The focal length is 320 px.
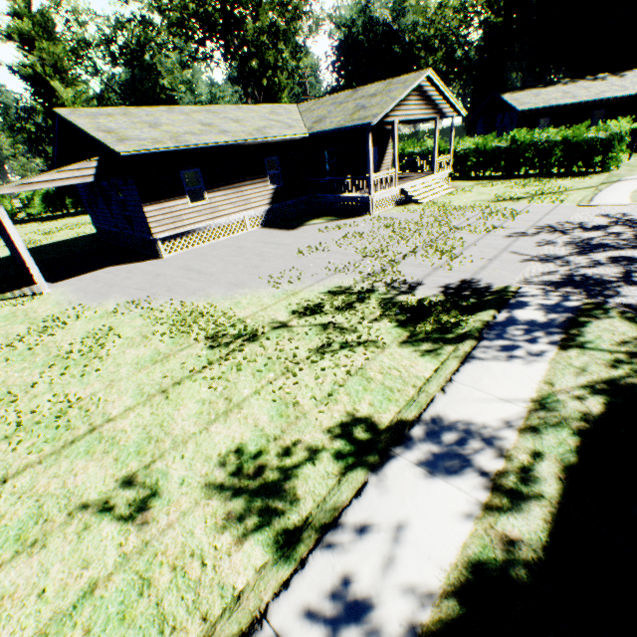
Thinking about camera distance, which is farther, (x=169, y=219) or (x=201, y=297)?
(x=169, y=219)

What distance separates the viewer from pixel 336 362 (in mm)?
6289

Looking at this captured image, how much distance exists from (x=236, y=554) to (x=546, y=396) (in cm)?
471

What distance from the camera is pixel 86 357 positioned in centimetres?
759

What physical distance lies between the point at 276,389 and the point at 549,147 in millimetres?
26751

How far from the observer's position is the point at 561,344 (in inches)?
227

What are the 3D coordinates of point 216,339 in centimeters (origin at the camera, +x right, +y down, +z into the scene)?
(-243, 51, 758)

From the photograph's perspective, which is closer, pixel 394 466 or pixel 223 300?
pixel 394 466

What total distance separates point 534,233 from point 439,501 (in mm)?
11738

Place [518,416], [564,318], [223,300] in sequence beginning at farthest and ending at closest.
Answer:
[223,300]
[564,318]
[518,416]

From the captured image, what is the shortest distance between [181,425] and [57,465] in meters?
1.83

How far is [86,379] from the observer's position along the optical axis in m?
6.84

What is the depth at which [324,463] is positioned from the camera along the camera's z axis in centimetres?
433

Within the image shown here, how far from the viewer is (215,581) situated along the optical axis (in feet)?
10.7

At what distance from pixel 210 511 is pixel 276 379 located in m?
2.48

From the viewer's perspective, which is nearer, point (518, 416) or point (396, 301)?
point (518, 416)

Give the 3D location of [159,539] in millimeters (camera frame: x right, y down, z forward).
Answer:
(-1847, 2576, 3705)

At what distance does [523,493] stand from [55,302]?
14.5m

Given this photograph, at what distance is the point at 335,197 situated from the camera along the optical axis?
19.0 meters

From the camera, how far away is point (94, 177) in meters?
12.5

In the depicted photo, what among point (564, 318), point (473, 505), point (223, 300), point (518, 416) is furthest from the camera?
point (223, 300)

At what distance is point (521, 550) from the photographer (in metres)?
3.10

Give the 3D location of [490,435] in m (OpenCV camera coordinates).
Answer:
(2.31, 1.57, 4.29)
